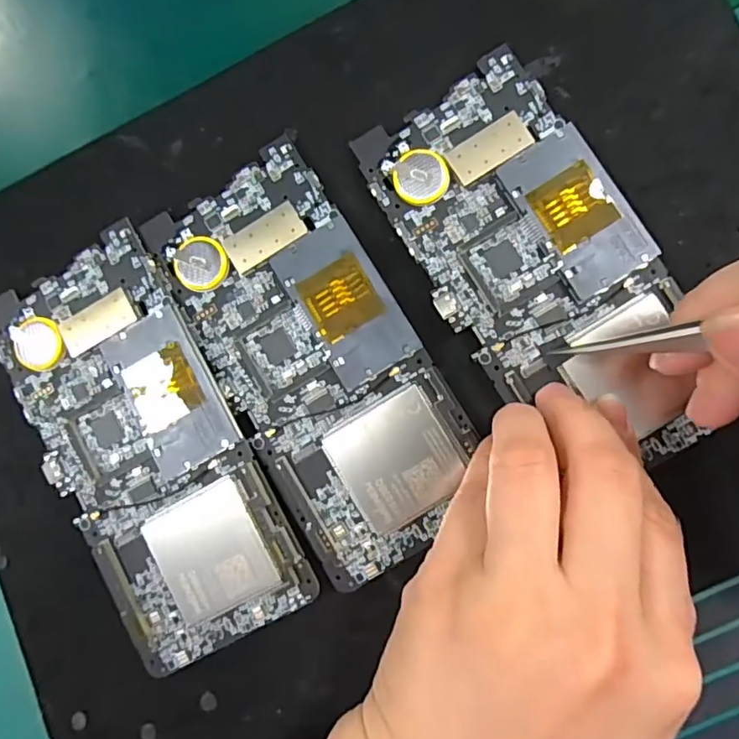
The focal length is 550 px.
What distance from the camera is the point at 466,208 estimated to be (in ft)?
0.664

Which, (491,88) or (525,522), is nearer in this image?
(525,522)

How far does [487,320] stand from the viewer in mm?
202

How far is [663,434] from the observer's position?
196 mm

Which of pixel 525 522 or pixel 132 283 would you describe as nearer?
pixel 525 522

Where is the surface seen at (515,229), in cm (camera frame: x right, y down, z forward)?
(5.3, -5.1, 20.1)

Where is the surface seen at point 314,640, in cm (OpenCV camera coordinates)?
(-2.0, 9.8, 20.2)

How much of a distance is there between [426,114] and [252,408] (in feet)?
0.419

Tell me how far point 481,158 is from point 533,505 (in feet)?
0.407

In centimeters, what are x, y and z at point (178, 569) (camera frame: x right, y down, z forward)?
(-6.9, 7.2, 20.0)

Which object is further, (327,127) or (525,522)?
(327,127)

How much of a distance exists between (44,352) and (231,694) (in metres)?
0.145

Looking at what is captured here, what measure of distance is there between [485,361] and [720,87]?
0.136m

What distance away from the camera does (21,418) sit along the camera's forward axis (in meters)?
0.210

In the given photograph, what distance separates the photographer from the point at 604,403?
0.190 metres

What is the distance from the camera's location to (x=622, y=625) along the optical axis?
13.4 centimetres

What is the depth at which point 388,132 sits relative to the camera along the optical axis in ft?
0.674

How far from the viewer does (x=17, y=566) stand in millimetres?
215

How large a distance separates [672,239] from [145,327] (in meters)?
0.197

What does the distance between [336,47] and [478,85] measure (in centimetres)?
5.5

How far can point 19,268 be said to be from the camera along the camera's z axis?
215 mm
